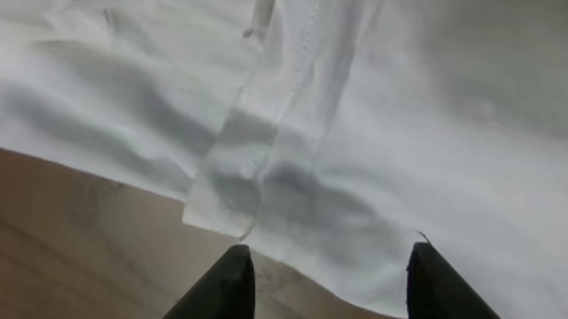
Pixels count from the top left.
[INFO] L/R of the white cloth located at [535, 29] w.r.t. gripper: right
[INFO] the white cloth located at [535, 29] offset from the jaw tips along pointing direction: 12.5 centimeters
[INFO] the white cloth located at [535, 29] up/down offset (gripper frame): up: 1.5 centimeters
